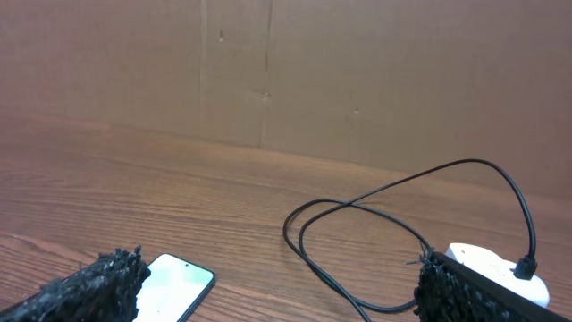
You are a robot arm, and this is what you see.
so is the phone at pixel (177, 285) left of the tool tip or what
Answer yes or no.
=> yes
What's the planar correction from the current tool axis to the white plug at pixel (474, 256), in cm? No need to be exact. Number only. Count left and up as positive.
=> [-23, -18]
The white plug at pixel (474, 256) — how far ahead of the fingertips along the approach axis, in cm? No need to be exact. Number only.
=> 20
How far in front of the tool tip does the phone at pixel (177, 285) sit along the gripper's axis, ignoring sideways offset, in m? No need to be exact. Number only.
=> 0.14
